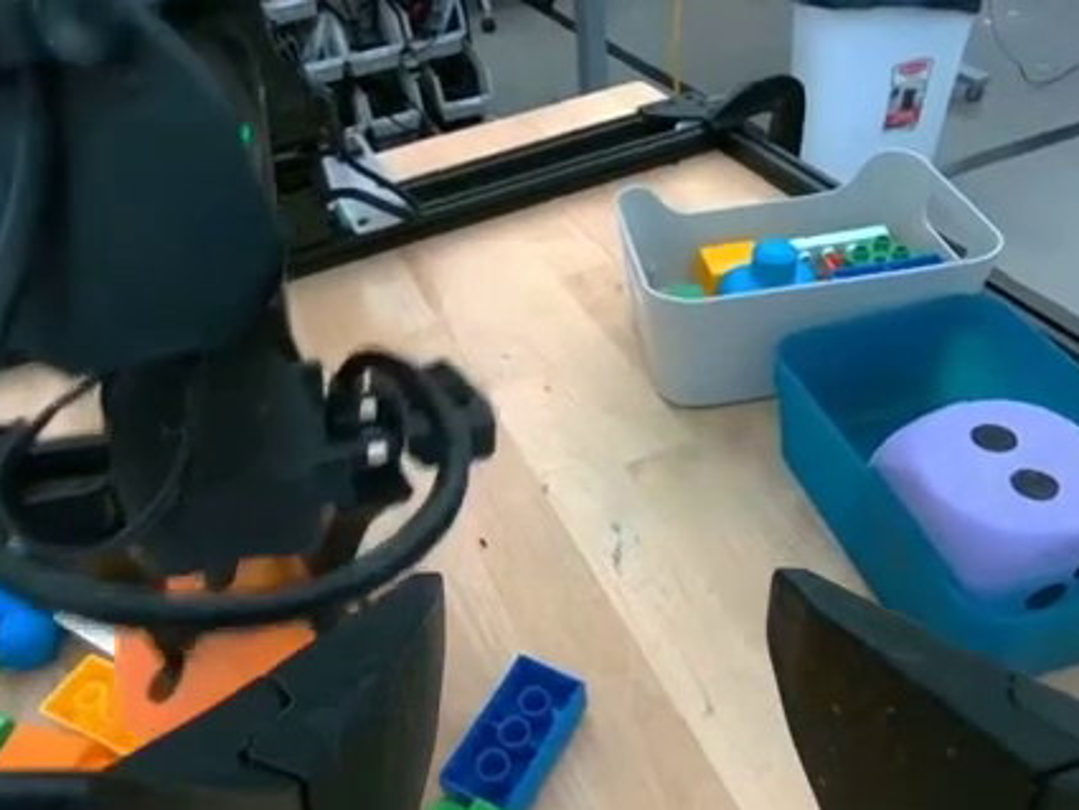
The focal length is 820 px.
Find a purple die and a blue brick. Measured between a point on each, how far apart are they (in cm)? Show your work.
Purple die: pixel (1014, 491), depth: about 31.0 cm
Blue brick: pixel (511, 747), depth: about 32.4 cm
Difference in the image plane: about 21.8 cm
Depth difference = 32.4 - 31.0 = 1.4 cm
Distance = sqrt(difference in the image plane^2 + depth difference^2) = sqrt(21.8^2 + 1.4^2) = 21.8 cm
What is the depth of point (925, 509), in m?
0.320
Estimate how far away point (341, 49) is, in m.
2.036
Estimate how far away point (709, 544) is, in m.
0.413
